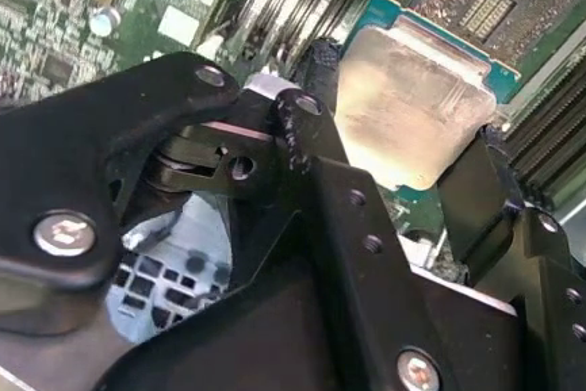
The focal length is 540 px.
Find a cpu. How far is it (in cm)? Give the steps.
Position in the image: (414, 112)
Endpoints: (339, 62), (470, 141)
Apparent span = sqrt((470 - 339)^2 + (141 - 62)^2) = 153 px
Real span: about 4.3 cm
Depth = focal length * real span / apparent span = 540 * 4.3 / 153 = 15.2 cm
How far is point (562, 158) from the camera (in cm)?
23.4
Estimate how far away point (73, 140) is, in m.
0.074
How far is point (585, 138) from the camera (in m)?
0.228
